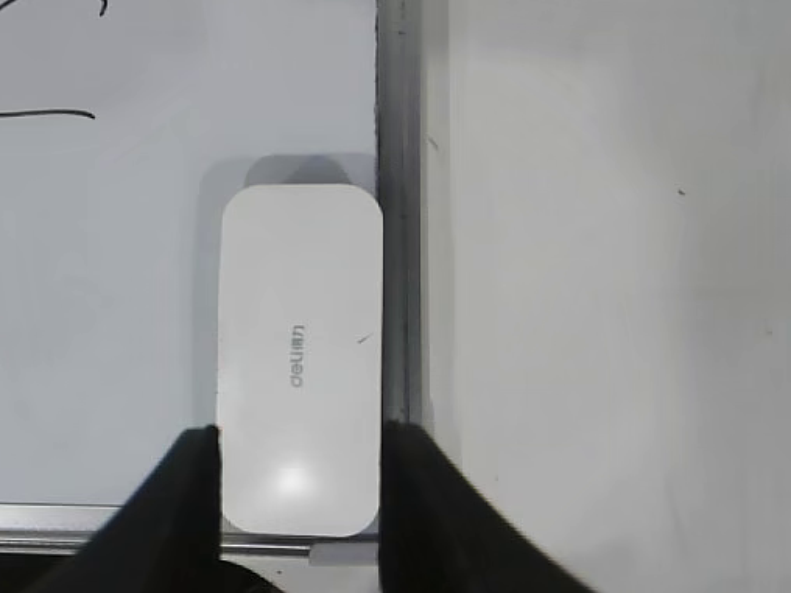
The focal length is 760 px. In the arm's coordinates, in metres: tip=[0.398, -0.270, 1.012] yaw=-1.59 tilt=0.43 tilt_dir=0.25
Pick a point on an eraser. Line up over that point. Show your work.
Eraser: pixel (299, 313)
Spot straight below the gripper: (339, 380)
Offset right in the image ≈ -0.015 m
Offset up in the image ≈ 0.025 m
Image right, in the arm's axes = (cos(yaw), sin(yaw)) = (cos(-1.59), sin(-1.59)) = (-0.019, -1.000)
Image up, in the arm's axes = (-sin(yaw), cos(yaw)) = (1.000, -0.019)
Move = offset right · image right + offset up · image up = -0.015 · (-0.019, -1.000) + 0.025 · (1.000, -0.019) = (0.025, 0.015) m
Goal = tip + move = (0.398, -0.270) + (0.025, 0.015) = (0.423, -0.255) m
Length of the move = √(0.025² + 0.015²) = 0.029 m
Lined up already (within 0.02 m)? 0.029 ≥ 0.02, so no
